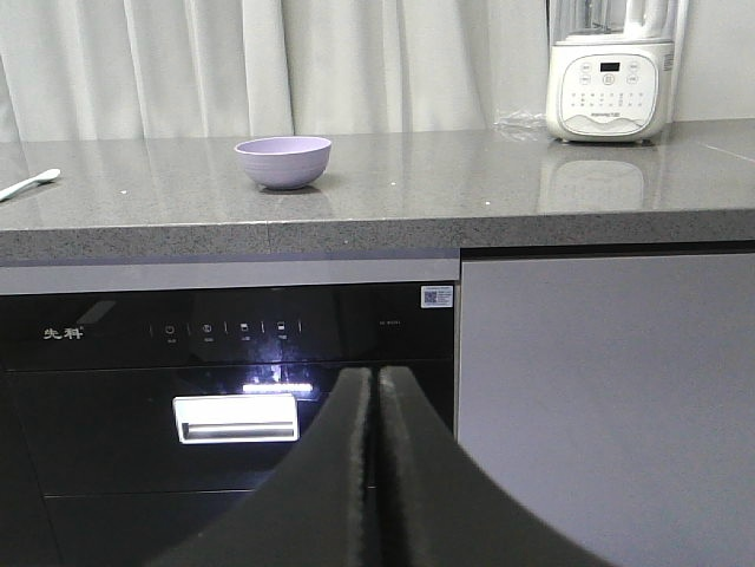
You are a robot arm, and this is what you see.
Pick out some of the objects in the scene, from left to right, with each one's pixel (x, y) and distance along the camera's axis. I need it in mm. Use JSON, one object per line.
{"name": "white spoon", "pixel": [46, 176], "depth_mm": 901}
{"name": "white curtain", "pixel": [70, 69], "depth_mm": 1255}
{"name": "black built-in appliance", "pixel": [96, 469], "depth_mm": 835}
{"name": "purple bowl", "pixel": [291, 162], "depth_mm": 765}
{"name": "clear plastic bag", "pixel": [518, 124], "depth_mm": 1257}
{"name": "white blender", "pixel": [611, 64], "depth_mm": 965}

